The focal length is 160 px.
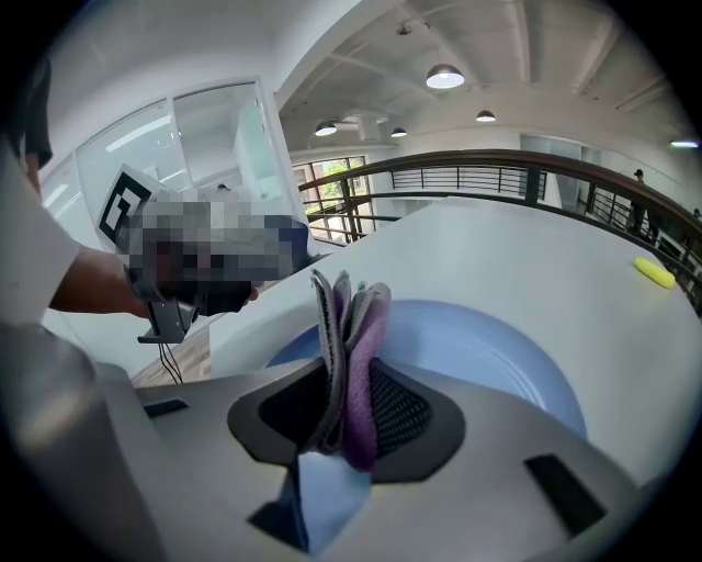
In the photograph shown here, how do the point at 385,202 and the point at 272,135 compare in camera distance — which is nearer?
the point at 272,135

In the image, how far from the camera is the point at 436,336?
0.464ft

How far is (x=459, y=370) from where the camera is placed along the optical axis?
11.8cm

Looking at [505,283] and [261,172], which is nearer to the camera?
[505,283]

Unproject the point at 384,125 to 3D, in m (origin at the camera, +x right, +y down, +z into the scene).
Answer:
(1.200, -5.520, 4.744)

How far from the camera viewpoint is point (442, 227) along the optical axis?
0.388m

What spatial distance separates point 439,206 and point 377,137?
16.970 ft

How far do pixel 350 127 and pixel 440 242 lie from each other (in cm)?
555.2

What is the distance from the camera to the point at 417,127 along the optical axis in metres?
4.568

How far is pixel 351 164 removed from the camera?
6.130 metres

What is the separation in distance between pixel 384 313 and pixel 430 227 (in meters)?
0.381

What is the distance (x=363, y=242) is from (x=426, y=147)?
718.4 cm

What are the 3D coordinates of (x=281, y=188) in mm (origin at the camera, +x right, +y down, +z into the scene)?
(-837, -1054, 1750)

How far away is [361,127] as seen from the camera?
3597 mm

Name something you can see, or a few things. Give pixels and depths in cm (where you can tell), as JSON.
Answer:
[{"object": "banana", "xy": [656, 271]}, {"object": "plate", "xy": [482, 351], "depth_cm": 11.4}]

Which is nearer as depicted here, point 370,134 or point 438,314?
point 438,314

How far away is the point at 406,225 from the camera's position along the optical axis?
1.463 feet

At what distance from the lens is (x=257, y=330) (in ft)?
0.677
